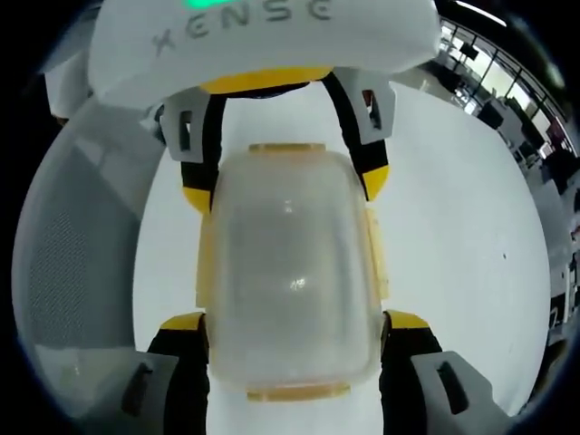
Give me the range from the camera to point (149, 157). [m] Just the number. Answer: 0.22
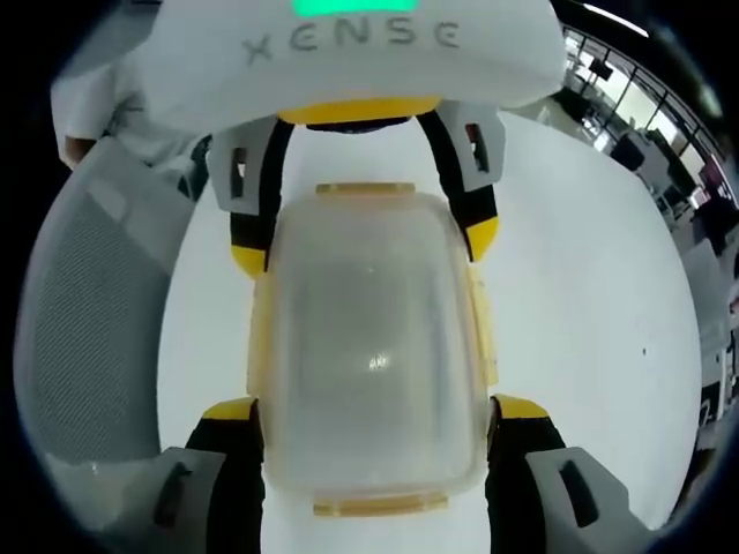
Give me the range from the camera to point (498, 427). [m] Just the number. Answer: 0.08
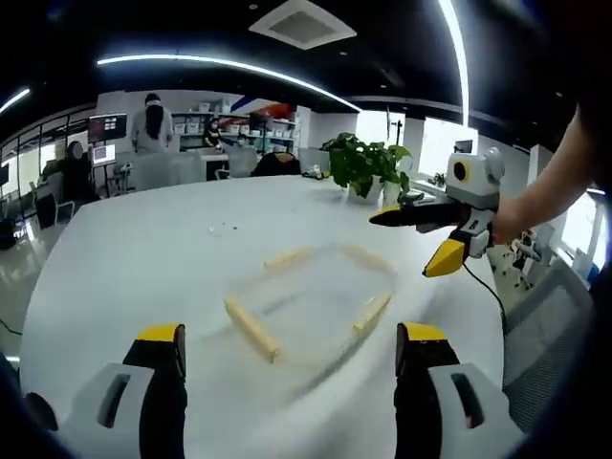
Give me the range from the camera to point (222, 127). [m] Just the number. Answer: 4.71
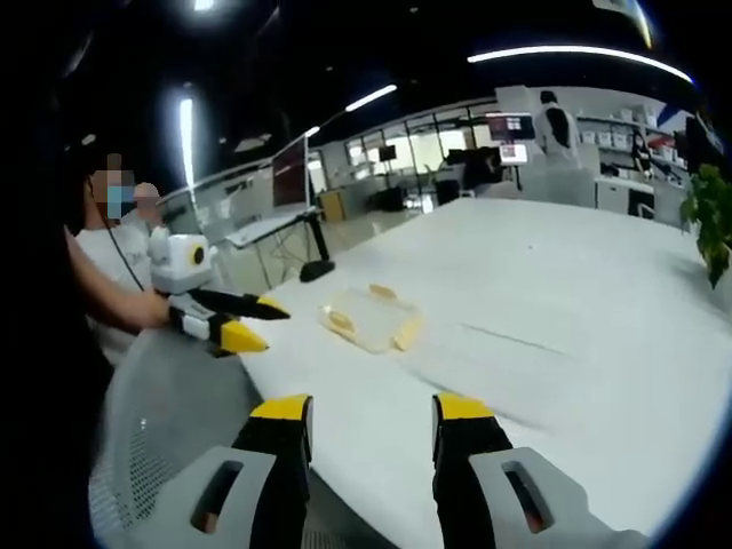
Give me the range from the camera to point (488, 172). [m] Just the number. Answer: 2.43
